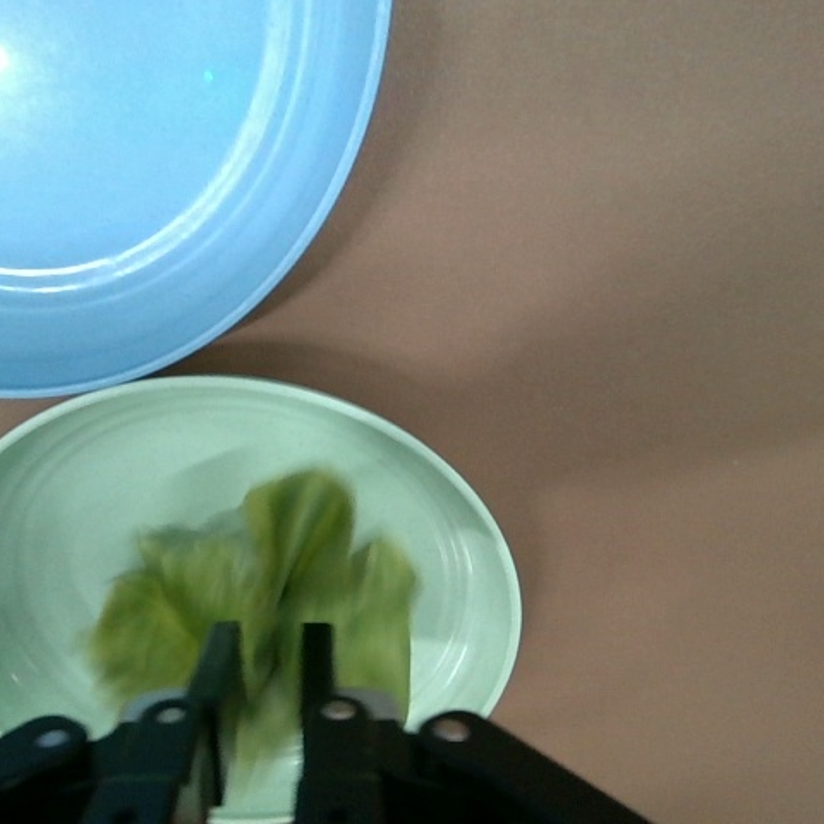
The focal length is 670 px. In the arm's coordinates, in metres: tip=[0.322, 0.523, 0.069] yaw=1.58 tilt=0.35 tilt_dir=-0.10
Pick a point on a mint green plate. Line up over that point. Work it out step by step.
Mint green plate: at (30, 541)
Where the gripper would land: (273, 631)
Gap right in the picture ≈ -0.083 m
Gap up in the picture ≈ -0.006 m, after correcting for the viewing angle (in raw pixels, the point is above the landing spot)
Picture right, in the arm's axes = (cos(yaw), sin(yaw)) = (cos(1.58), sin(1.58)) = (-0.009, 1.000)
Picture up, in the arm's axes = (-sin(yaw), cos(yaw)) = (-1.000, -0.009)
Move = gap right × picture right + gap up × picture up = -0.083 × (-0.009, 1.000) + (-0.006) × (-1.000, -0.009) = (0.007, -0.083) m
New position = tip + move = (0.322, 0.523) + (0.007, -0.083) = (0.329, 0.440) m
Distance to move = √(0.007² + (-0.083)²) = 0.083 m
Lined up before moving (within 0.02 m)? 0.083 ≥ 0.02, so no
